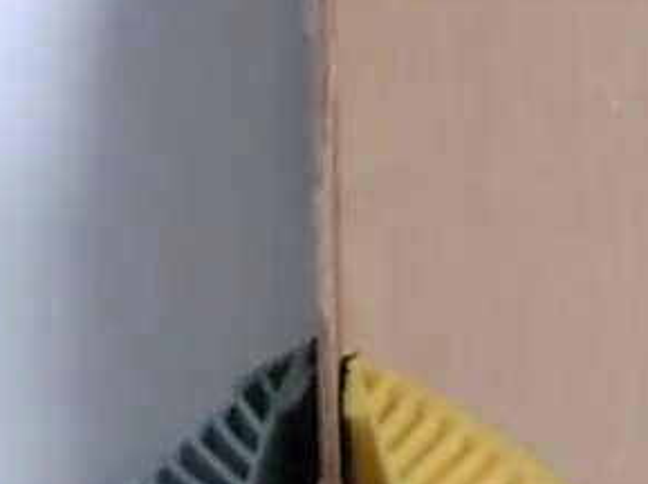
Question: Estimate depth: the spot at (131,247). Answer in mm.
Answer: Roughly 169 millimetres.

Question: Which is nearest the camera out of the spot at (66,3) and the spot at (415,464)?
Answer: The spot at (415,464).

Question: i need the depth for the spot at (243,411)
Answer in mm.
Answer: Roughly 112 millimetres.

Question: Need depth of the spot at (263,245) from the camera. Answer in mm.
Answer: Roughly 170 millimetres.

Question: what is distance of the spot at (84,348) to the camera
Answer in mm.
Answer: Roughly 167 millimetres.

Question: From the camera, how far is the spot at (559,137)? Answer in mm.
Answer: Roughly 175 millimetres.

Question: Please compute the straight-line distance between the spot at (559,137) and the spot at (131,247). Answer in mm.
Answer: Roughly 75 millimetres.

